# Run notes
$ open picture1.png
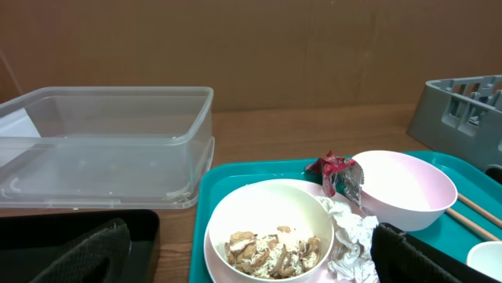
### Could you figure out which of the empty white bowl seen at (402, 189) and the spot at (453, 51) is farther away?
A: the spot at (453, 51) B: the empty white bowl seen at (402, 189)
A: the spot at (453, 51)

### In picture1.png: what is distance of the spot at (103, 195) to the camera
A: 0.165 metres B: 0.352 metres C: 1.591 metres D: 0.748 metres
B: 0.352 metres

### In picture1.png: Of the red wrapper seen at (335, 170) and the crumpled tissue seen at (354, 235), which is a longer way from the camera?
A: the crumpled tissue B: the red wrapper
B: the red wrapper

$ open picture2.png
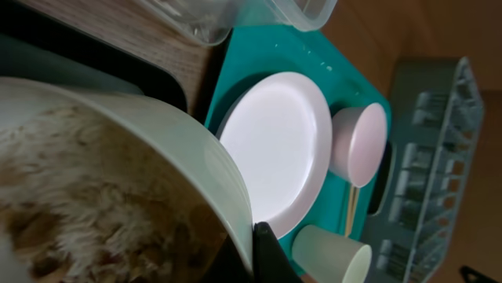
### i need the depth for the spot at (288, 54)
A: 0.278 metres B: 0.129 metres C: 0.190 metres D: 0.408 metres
A: 0.278 metres

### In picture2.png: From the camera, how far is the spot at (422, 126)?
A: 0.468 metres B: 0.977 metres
A: 0.468 metres

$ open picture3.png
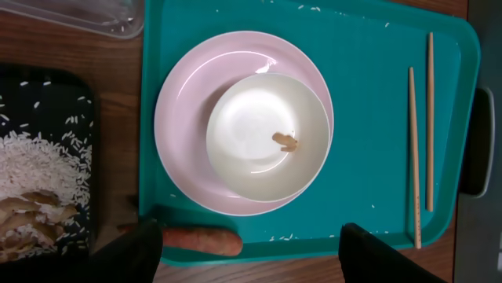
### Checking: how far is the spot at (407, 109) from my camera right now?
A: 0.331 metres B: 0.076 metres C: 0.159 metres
A: 0.331 metres

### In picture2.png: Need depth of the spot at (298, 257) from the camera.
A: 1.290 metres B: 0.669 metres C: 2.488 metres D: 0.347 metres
D: 0.347 metres

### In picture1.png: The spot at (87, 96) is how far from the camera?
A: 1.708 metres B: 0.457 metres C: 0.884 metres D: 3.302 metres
B: 0.457 metres

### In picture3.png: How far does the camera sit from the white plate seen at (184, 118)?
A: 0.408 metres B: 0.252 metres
B: 0.252 metres

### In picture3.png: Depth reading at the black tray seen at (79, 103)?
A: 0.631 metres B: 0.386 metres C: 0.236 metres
C: 0.236 metres

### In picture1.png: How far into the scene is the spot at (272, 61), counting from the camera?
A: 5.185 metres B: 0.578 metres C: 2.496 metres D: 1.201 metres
B: 0.578 metres

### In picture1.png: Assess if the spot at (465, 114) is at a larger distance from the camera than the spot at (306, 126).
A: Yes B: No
B: No

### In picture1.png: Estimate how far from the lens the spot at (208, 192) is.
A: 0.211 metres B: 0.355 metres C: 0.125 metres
B: 0.355 metres

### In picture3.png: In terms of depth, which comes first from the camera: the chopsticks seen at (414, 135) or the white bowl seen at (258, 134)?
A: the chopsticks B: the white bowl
B: the white bowl

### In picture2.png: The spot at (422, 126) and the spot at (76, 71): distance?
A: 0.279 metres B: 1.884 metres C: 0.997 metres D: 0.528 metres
D: 0.528 metres

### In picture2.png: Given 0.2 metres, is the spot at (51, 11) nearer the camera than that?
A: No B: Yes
B: Yes

